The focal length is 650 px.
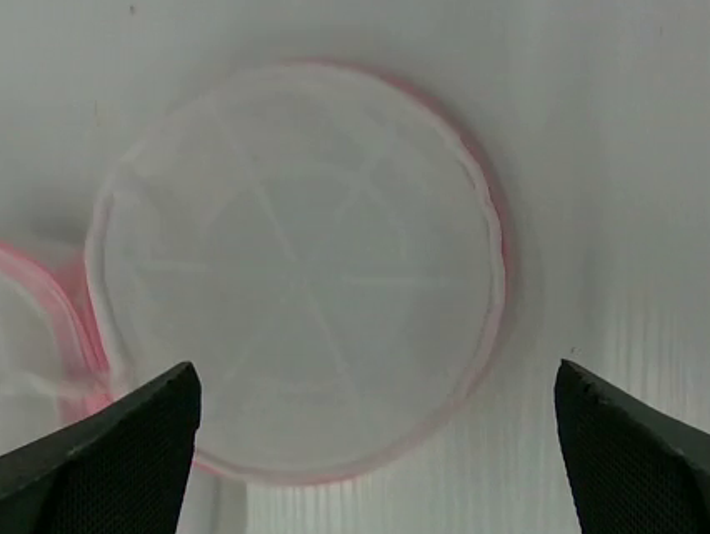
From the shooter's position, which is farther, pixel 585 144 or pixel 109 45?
pixel 109 45

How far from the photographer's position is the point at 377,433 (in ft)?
0.84

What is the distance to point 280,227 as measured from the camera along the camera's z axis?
0.876 ft

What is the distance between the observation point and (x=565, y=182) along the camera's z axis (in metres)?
0.24

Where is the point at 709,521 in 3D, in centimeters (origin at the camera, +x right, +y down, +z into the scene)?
(4.4, 3.2, 7.8)

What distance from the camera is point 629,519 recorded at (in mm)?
104

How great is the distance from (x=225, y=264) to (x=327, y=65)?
90mm

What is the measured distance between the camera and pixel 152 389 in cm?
13.0

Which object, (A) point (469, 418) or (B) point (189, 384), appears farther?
(A) point (469, 418)

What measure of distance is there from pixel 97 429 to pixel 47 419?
0.22 meters

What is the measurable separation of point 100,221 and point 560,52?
20.1 centimetres

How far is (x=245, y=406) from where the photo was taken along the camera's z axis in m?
0.27

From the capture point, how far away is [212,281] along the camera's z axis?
27.5 cm

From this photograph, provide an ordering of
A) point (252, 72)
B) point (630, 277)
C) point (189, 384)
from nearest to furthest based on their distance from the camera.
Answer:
point (189, 384)
point (630, 277)
point (252, 72)

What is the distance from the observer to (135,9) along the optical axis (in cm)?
28.7

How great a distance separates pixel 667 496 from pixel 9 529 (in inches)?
3.38

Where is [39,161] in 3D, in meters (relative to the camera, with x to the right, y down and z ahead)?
(-0.142, -0.047, 0.300)

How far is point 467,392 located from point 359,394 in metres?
0.04

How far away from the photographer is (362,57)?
0.849ft

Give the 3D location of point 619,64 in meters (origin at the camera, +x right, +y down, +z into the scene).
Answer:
(0.095, -0.073, 0.232)

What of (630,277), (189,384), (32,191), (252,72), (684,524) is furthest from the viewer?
(32,191)

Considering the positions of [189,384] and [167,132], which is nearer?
[189,384]

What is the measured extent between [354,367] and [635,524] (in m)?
0.16
